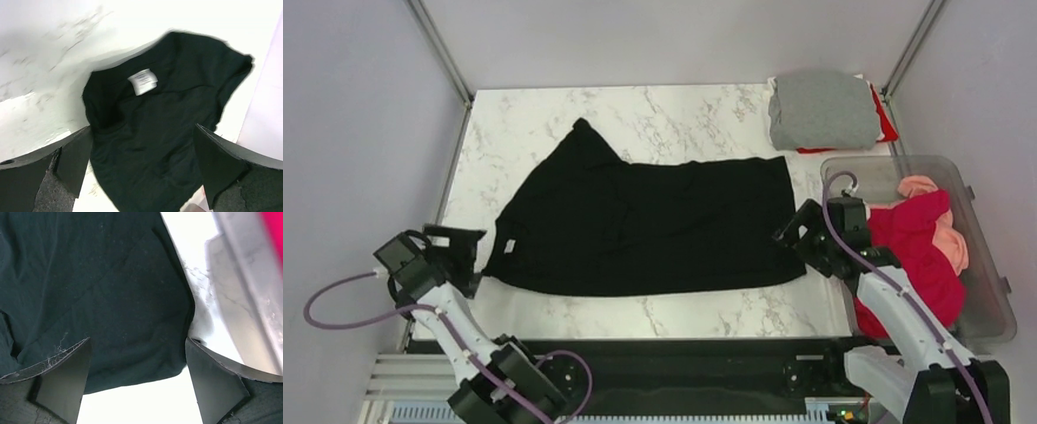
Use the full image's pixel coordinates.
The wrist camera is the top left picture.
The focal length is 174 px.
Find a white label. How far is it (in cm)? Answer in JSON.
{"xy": [143, 82], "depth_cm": 25.2}
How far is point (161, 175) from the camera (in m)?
0.431
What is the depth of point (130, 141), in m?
0.294
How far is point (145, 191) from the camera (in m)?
0.414
